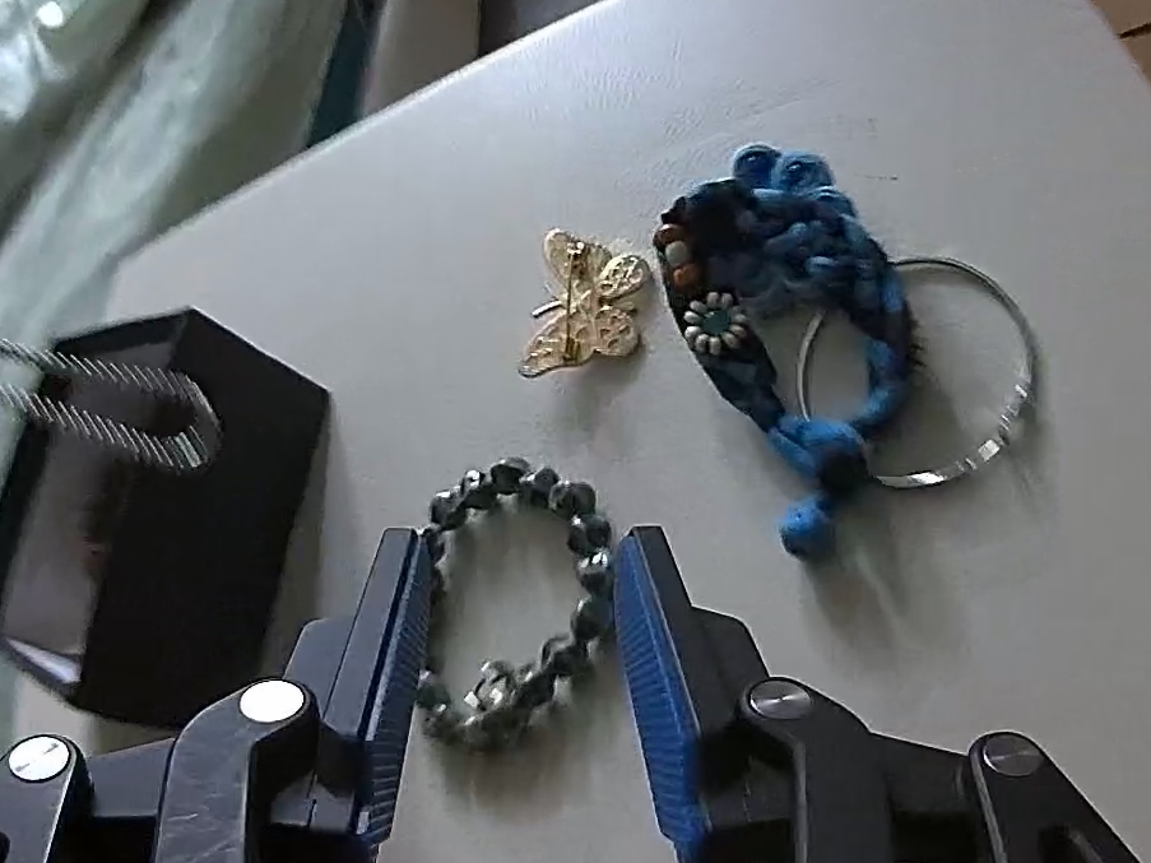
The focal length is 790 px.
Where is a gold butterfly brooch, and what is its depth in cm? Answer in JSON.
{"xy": [586, 302], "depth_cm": 19.6}
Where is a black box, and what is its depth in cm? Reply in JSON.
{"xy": [157, 510], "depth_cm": 19.0}
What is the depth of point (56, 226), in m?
0.531
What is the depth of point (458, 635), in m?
0.179
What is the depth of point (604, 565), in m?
0.163
